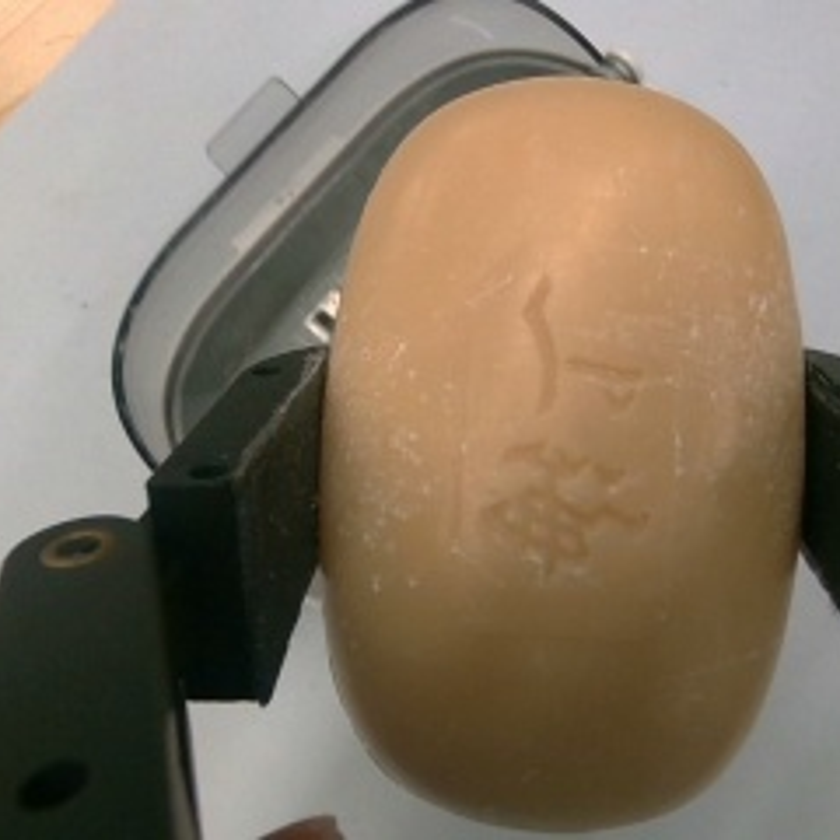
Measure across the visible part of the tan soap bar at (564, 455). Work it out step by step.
Real size ~ 5.8 cm
Opposite edges: (323, 455), (799, 455)
Apparent size = 799 - 323 = 476 px
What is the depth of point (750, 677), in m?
0.089
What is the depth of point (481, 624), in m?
0.082
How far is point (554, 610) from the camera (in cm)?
8.1
